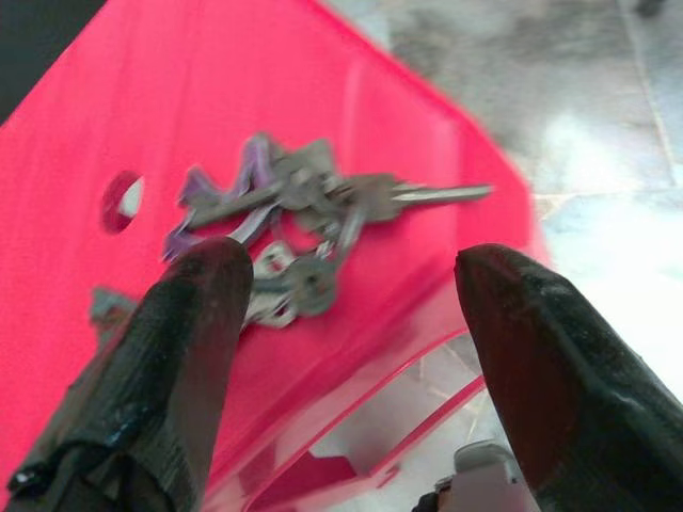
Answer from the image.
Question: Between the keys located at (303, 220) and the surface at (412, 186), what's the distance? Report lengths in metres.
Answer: About 0.035 m.

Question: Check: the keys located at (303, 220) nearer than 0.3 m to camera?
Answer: Yep.

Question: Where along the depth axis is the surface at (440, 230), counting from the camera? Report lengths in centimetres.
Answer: About 12.3 cm.

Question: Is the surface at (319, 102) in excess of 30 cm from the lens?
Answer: Nope.

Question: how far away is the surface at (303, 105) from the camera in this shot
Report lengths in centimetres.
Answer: About 15.7 cm.

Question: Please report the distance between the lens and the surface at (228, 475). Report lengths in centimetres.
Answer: About 13.2 cm.

